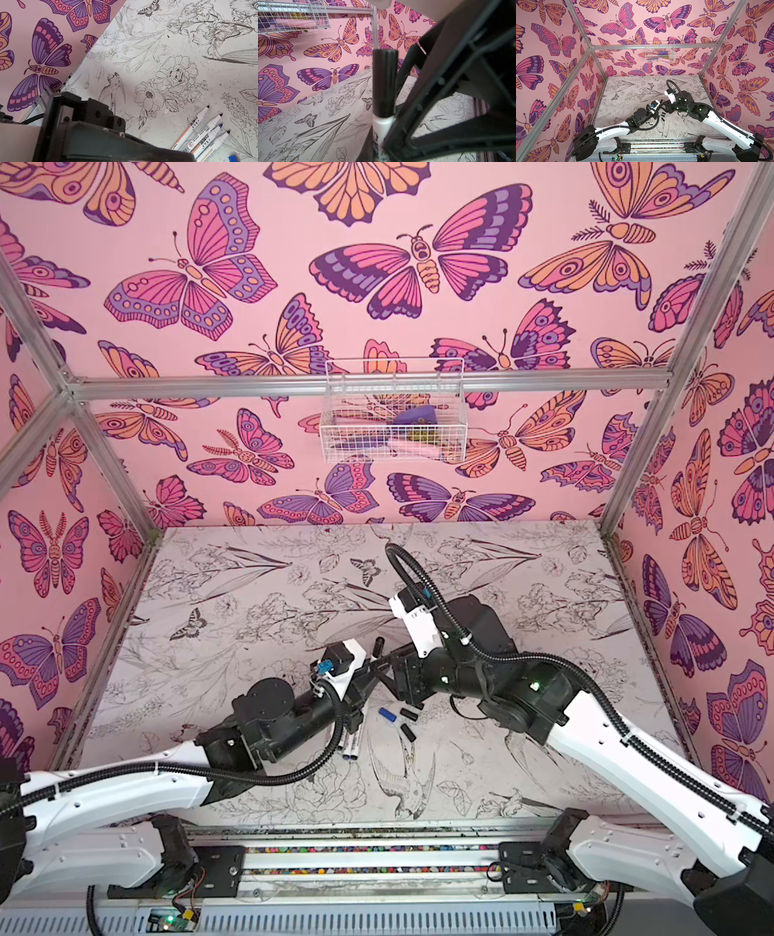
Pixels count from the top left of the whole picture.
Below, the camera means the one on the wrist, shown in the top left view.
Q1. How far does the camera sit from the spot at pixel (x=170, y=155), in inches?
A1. 4.1

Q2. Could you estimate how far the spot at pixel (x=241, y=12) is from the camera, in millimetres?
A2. 370

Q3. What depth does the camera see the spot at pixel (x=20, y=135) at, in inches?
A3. 4.5

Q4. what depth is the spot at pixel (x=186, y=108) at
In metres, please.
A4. 0.363

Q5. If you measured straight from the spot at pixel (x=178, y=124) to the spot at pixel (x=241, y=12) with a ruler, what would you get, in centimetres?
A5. 28.3

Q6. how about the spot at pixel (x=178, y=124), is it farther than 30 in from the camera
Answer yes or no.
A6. No

